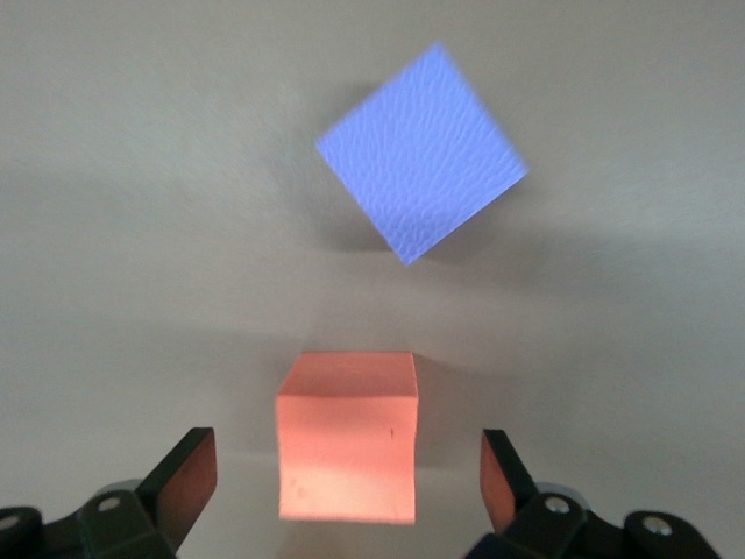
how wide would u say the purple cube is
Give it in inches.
2.4
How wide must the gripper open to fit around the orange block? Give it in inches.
2.5
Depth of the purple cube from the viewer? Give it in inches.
6.9
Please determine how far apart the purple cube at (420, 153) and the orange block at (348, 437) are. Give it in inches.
5.0
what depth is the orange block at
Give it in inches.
8.1
